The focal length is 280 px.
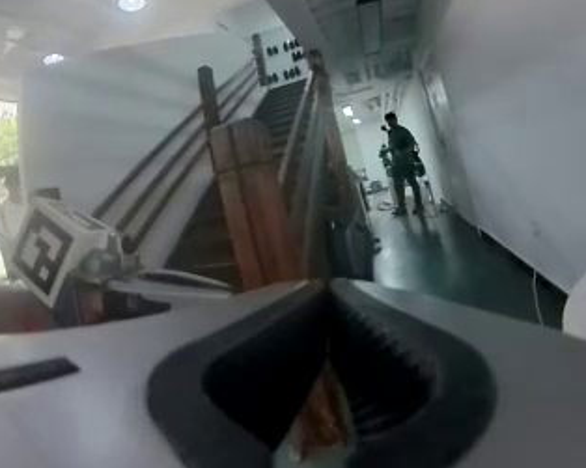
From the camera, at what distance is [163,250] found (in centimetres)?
236.4

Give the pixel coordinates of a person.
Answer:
[398,159]

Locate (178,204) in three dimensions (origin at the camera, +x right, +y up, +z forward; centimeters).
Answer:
(-107.1, 23.7, 259.9)

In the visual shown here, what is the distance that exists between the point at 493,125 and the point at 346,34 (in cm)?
219.1

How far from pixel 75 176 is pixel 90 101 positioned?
61.6 cm

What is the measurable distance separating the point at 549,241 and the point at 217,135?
1.83 m

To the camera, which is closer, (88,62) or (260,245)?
(260,245)

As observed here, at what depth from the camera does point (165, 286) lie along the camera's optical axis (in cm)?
24.5

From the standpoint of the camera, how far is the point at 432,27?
208.5 cm

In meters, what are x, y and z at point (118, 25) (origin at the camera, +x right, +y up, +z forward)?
(-3.960, 4.084, 4.463)

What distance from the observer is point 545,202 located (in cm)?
124.2

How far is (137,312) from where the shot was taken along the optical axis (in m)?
0.23

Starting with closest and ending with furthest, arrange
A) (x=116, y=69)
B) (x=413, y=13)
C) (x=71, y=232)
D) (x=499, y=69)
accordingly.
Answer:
(x=71, y=232) → (x=499, y=69) → (x=116, y=69) → (x=413, y=13)

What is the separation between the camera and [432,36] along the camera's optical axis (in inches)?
87.31

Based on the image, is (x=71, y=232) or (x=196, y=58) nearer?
(x=71, y=232)

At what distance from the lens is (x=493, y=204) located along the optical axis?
2.13 m

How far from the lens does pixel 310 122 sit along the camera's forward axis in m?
1.98

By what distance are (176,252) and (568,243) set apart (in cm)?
272.0
